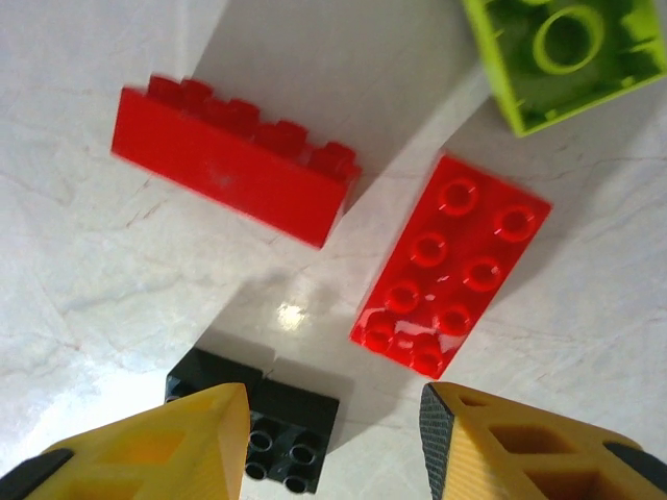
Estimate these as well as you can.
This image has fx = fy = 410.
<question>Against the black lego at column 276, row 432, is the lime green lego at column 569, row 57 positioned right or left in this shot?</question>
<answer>right</answer>
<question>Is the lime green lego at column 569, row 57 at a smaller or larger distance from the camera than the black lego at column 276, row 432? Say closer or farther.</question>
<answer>closer</answer>
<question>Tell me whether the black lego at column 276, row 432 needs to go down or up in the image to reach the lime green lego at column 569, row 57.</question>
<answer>up</answer>
